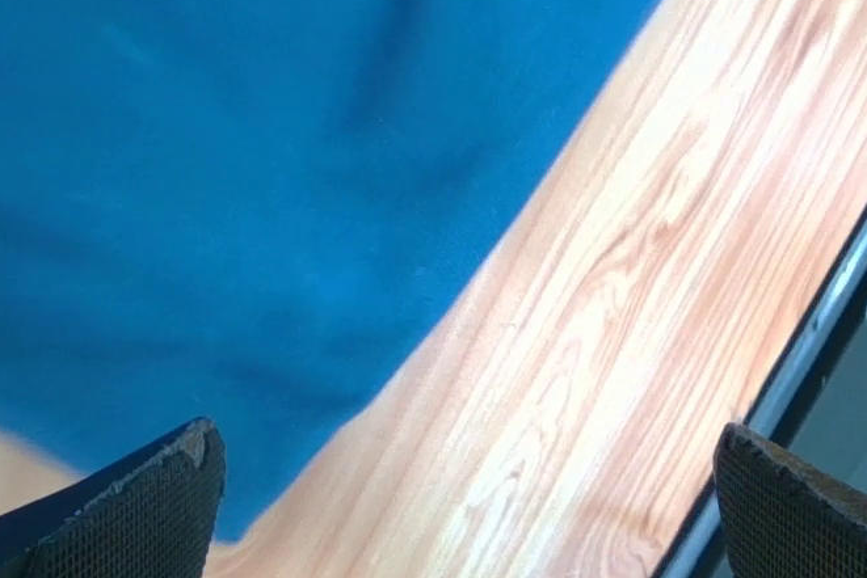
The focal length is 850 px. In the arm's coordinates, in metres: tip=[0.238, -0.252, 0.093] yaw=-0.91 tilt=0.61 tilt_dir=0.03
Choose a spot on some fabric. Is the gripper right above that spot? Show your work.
Fabric: pixel (99, 125)
Where the gripper would land: (345, 294)
Offset right in the image: about -0.053 m
Offset up in the image: about 0.046 m
Image right, in the arm's axes = (cos(yaw), sin(yaw)) = (cos(-0.91), sin(-0.91)) = (0.614, -0.790)
Image up, in the arm's axes = (-sin(yaw), cos(yaw)) = (0.790, 0.614)
Move = offset right * image right + offset up * image up = -0.053 * (0.614, -0.790) + 0.046 * (0.790, 0.614) = (0.004, 0.070) m
Target = tip + move = (0.238, -0.252) + (0.004, 0.070) = (0.242, -0.182) m
Length of the move = sqrt(0.004^2 + 0.070^2) = 0.070 m
Lined up (within 0.02 m)? 0.070 >= 0.02, so no
